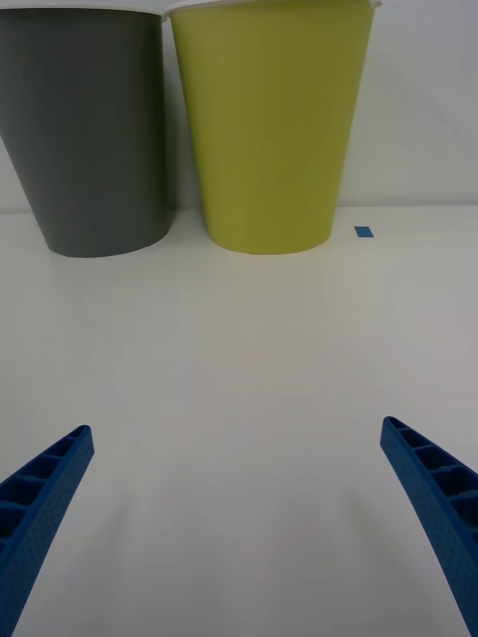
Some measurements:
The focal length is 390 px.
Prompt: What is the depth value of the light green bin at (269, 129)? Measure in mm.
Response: 365 mm

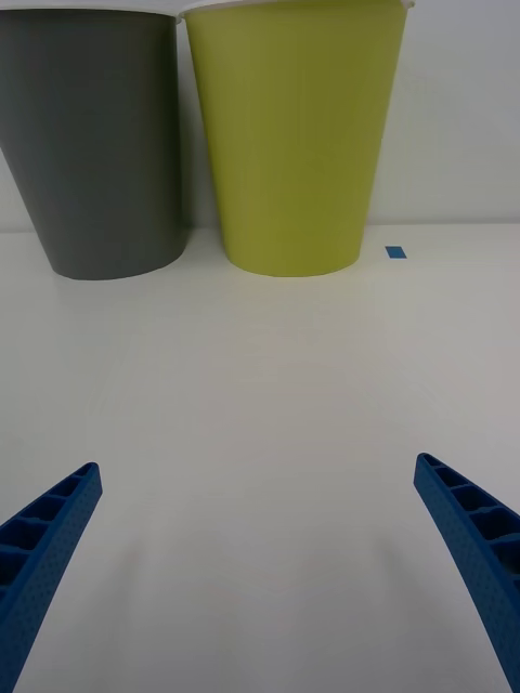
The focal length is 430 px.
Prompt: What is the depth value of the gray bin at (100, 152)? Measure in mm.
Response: 380 mm

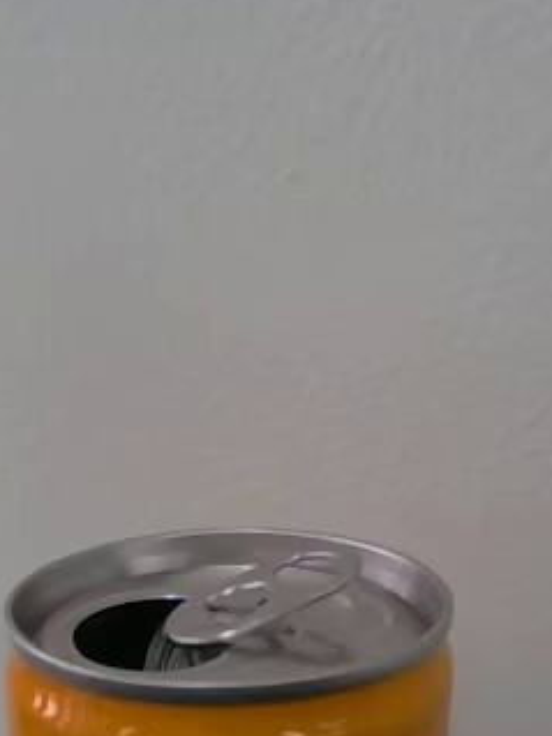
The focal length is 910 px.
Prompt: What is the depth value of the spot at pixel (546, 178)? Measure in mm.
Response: 199 mm

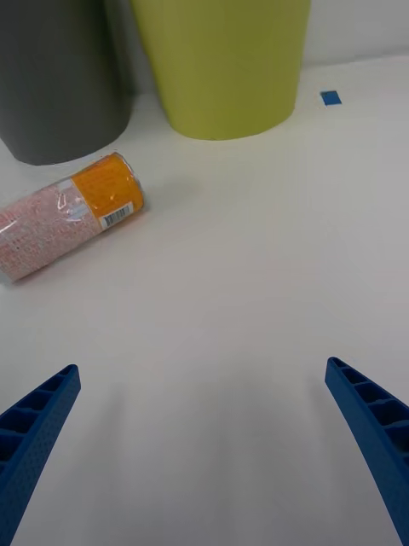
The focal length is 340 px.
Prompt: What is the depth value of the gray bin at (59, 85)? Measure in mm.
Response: 331 mm

